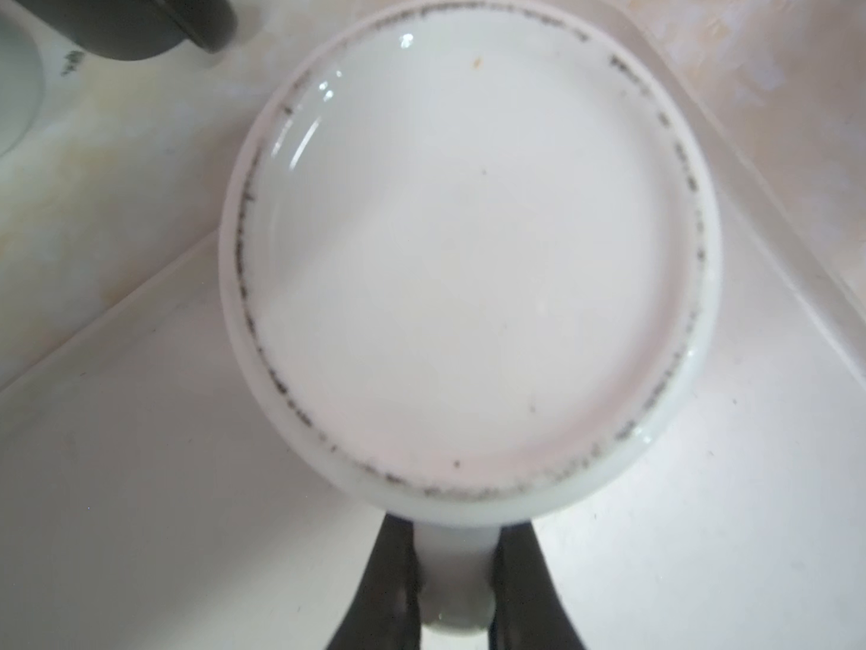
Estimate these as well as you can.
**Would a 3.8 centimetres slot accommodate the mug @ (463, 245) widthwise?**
No.

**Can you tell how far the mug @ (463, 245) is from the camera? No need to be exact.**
About 6 centimetres.

